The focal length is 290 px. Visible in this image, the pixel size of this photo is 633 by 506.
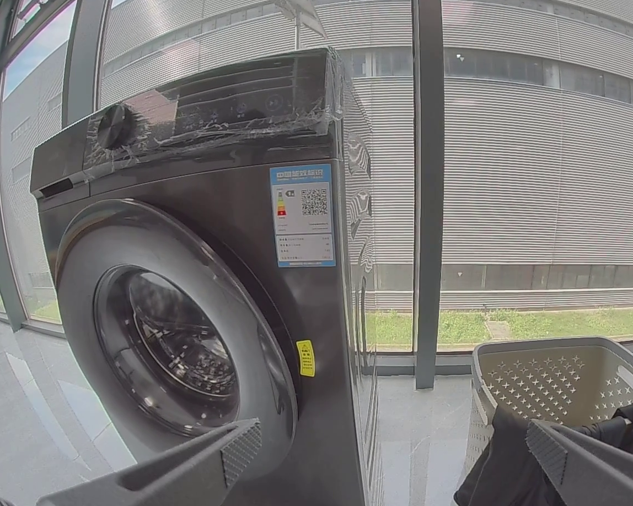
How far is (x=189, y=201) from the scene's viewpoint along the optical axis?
338 mm

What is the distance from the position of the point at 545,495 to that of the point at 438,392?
0.603m

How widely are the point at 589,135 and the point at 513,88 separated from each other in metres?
0.324

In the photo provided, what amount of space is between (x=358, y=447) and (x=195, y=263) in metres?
0.349

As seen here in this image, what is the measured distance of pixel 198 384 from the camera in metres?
0.525

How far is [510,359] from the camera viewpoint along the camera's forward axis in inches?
20.01

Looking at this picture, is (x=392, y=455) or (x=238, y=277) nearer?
(x=238, y=277)

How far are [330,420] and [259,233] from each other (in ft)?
0.897

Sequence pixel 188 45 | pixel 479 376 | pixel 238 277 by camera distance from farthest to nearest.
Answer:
1. pixel 188 45
2. pixel 479 376
3. pixel 238 277

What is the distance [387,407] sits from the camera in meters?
0.827

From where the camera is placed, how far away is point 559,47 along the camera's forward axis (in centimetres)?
61.3

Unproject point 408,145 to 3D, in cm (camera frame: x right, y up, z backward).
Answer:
(27.7, 34.6, -85.1)

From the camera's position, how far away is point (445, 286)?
933mm

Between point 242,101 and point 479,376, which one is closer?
point 242,101

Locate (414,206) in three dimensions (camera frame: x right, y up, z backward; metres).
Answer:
(0.299, 0.148, -0.849)

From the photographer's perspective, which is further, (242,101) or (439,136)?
(439,136)

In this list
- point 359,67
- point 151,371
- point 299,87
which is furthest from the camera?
point 359,67

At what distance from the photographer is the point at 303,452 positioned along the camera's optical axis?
399mm

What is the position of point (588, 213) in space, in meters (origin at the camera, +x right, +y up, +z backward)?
(0.938, 0.165, -0.719)

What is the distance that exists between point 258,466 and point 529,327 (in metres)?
1.036

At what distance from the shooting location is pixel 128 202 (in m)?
0.321

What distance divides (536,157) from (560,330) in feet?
2.271

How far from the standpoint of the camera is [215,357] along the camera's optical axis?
502mm
